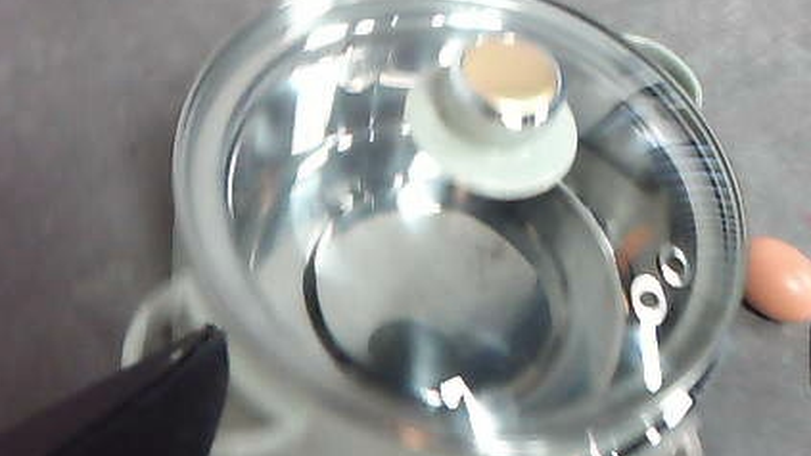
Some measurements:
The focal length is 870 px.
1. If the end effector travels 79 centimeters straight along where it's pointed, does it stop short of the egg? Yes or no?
no
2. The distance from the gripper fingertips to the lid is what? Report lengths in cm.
36.2 centimeters
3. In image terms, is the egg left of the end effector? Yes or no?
no
